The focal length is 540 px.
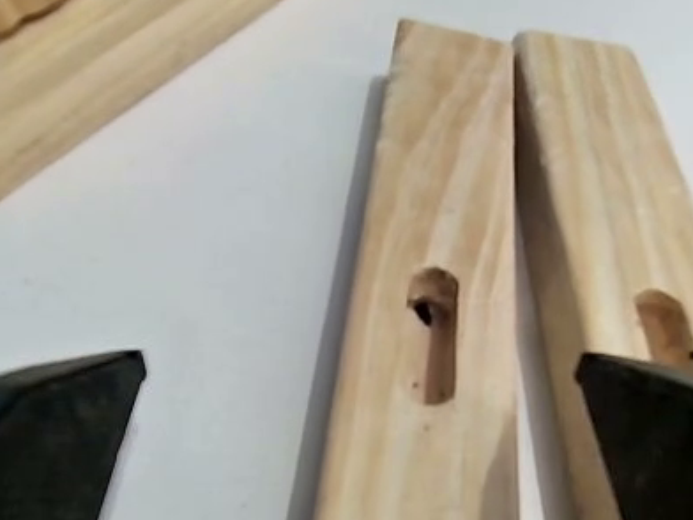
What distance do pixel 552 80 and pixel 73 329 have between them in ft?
0.47

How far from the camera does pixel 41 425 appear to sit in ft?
0.21

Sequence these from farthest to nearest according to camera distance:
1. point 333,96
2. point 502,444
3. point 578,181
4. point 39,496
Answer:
point 333,96, point 578,181, point 502,444, point 39,496

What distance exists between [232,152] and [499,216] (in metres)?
0.08

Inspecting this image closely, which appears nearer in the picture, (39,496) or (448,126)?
(39,496)

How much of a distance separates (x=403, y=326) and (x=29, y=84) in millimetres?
119

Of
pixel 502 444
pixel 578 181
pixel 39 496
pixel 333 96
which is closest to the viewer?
pixel 39 496

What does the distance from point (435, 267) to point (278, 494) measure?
0.06m

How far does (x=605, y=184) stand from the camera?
13.7cm

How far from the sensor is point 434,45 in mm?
170

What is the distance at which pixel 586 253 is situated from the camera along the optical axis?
12.3 centimetres

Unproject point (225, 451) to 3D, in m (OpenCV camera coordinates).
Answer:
(-0.026, 0.040, 0.108)

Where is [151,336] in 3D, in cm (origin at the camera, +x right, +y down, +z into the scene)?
(-4.6, 1.8, 12.5)

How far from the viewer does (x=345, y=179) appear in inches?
6.38

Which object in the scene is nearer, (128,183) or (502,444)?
(502,444)

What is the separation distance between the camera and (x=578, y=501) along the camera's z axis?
0.337 ft

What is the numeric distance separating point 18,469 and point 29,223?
0.10 meters

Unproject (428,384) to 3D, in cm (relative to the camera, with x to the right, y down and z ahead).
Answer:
(1.6, 2.4, 10.2)

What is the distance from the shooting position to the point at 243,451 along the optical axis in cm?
10.8

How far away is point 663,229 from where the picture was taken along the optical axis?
0.422 feet

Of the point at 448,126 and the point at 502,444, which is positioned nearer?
the point at 502,444

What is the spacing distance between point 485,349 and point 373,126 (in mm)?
94

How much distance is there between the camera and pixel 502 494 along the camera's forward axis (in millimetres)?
87
